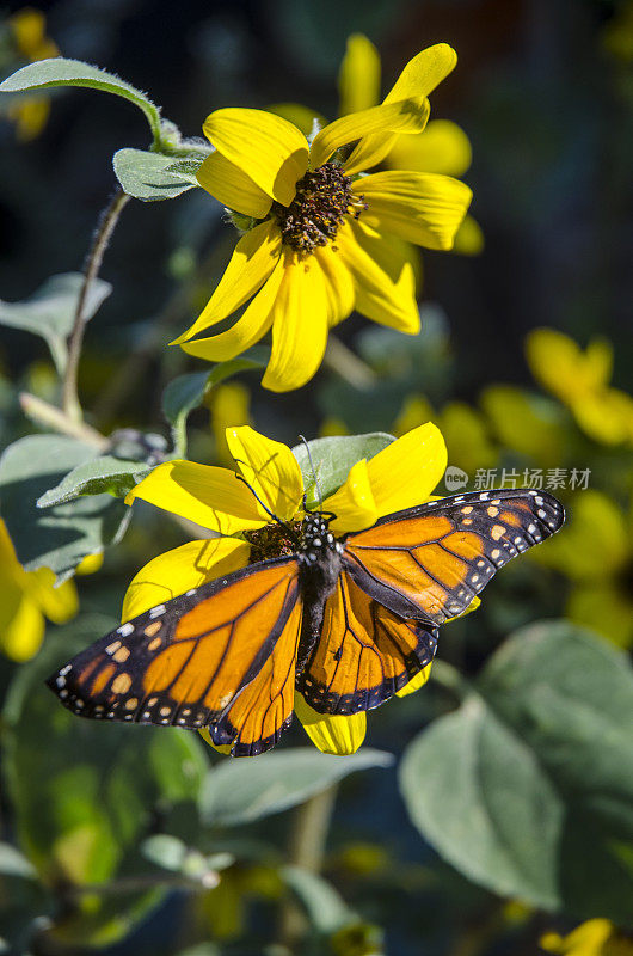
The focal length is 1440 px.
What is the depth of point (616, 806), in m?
0.324
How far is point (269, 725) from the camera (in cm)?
24.3
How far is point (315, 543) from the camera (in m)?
0.255
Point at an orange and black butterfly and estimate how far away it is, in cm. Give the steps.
Location: (306, 623)
Edges: (77, 712), (560, 515)
Apparent span = √((560 - 77)² + (712 - 515)²) = 522 px
True span ≈ 9.0 cm
Depth = focal length × true span / apparent span = 1440 × 9.0 / 522 = 24.8 cm
